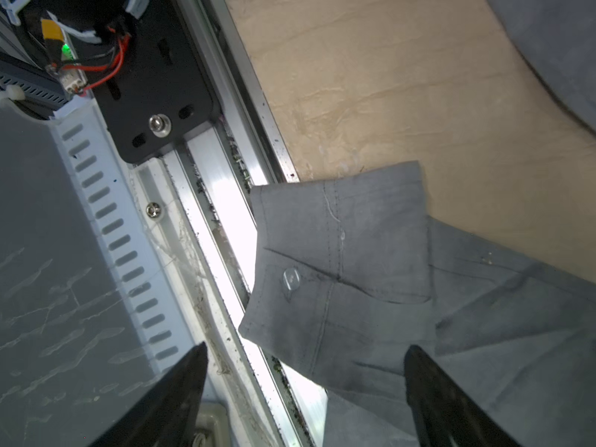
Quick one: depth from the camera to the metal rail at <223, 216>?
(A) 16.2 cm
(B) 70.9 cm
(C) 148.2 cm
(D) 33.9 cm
(A) 16.2 cm
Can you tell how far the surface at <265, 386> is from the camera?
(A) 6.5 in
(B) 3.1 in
(A) 6.5 in
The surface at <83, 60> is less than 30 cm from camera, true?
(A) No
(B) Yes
(B) Yes
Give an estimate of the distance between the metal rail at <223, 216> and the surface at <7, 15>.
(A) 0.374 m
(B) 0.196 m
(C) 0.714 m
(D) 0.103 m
(B) 0.196 m
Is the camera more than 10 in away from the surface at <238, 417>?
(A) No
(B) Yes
(A) No
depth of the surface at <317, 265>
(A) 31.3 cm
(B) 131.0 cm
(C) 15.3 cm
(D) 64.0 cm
(C) 15.3 cm
